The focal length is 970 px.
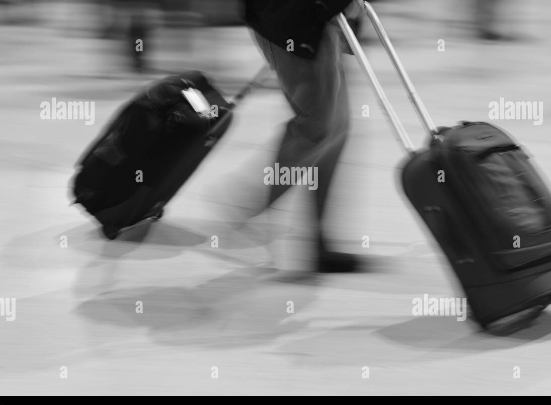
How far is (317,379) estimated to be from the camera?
240 centimetres

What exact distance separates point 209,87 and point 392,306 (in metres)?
0.94

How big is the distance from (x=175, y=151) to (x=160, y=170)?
0.08m

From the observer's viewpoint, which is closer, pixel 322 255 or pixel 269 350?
pixel 269 350

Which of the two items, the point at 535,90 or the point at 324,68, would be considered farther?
the point at 535,90

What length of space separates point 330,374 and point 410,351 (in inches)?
10.0

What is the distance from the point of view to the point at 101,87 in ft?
18.8

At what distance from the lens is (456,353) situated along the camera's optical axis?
8.25 feet

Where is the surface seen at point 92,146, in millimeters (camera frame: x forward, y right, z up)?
(3213, -605, 185)

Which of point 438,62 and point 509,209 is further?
point 438,62

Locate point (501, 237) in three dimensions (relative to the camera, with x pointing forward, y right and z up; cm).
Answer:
(241, 56, -9)

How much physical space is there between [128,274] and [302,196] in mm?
805

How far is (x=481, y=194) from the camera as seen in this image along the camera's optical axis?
242 centimetres

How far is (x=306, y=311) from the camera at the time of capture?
2798mm

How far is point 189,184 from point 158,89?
89 cm

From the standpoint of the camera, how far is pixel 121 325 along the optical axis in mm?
2705

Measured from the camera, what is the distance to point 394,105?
17.1ft

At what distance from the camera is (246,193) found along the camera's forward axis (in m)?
3.58

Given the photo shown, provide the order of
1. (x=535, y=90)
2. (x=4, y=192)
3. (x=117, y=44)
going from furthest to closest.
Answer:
(x=117, y=44) > (x=535, y=90) > (x=4, y=192)

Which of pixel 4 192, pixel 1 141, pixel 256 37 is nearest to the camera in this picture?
pixel 256 37

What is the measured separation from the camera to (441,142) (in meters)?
2.49

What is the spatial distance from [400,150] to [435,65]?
211 centimetres

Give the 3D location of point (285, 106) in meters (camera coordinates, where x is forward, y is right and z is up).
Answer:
(5.19, 0.05, 0.51)
